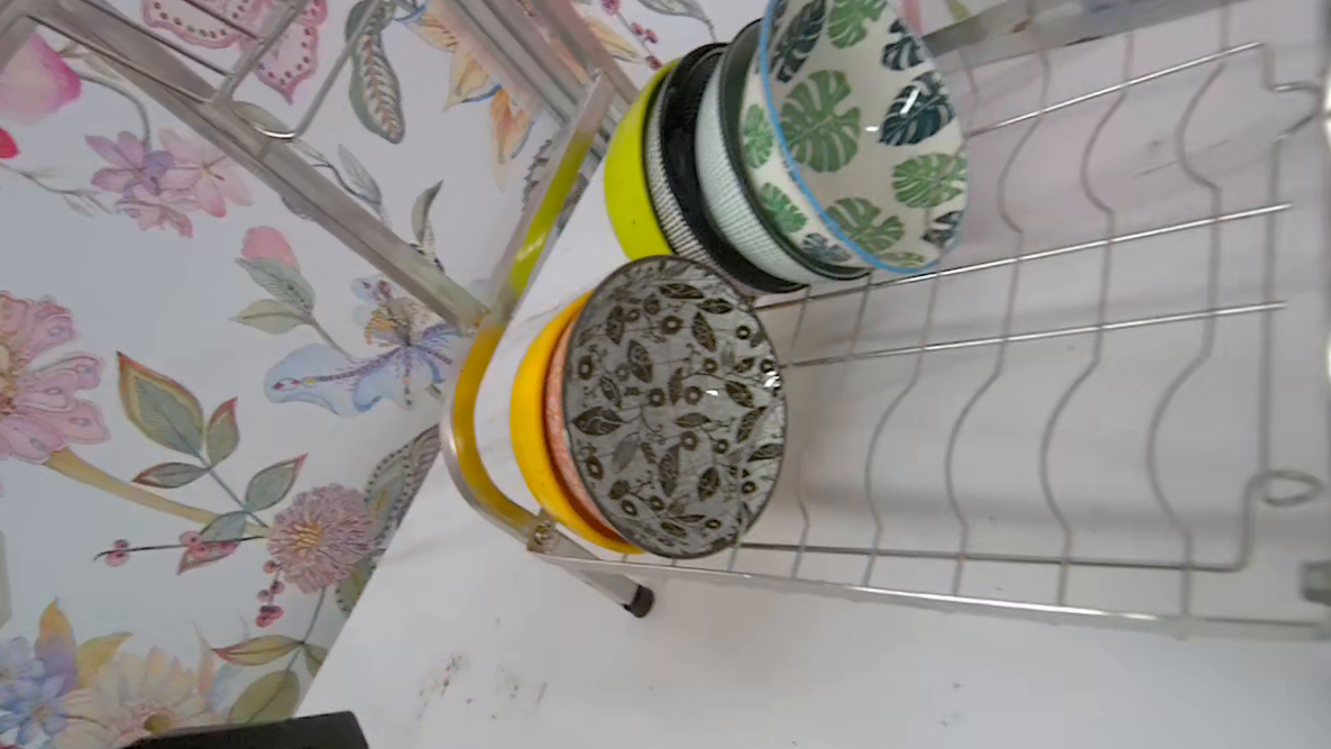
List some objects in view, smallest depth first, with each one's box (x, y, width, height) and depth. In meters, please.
- yellow bowl: [510, 294, 130, 260]; 0.297 m
- black patterned bowl: [645, 44, 148, 252]; 0.329 m
- yellow bowl: [604, 61, 74, 198]; 0.348 m
- black patterned bowl: [561, 257, 226, 302]; 0.363 m

